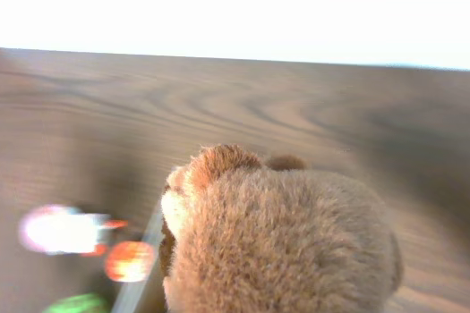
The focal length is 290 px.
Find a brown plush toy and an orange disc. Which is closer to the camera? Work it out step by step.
Brown plush toy: at (284, 255), depth ≈ 7.1 cm
Orange disc: at (131, 256), depth ≈ 38.9 cm
Comparison: 7.1 < 38.9
Closer: brown plush toy
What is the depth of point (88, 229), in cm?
40.2
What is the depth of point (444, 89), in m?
0.423
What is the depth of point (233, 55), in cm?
52.7
